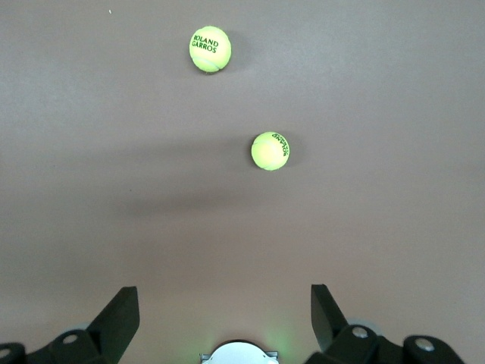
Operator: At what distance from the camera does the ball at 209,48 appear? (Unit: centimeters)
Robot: 45.1 centimeters
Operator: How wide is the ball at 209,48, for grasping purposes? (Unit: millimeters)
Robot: 65 millimeters
